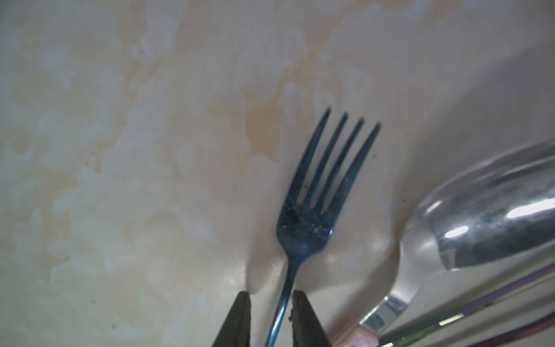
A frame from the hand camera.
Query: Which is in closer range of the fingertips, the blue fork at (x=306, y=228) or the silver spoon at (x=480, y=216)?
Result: the blue fork
